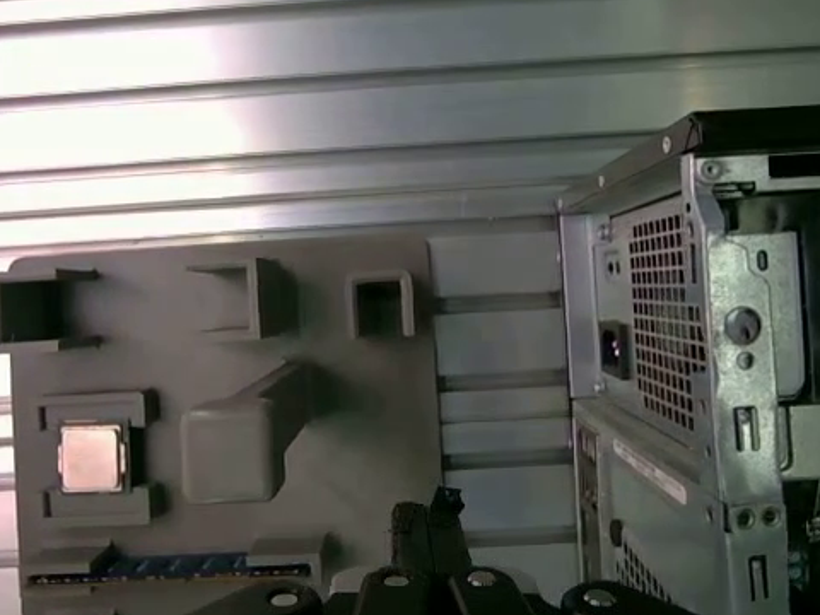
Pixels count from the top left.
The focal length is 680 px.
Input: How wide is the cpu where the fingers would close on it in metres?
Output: Looks like 0.034 m.
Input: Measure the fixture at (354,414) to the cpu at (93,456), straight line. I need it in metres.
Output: I'd say 0.131 m.
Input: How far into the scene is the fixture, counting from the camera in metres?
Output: About 0.344 m.
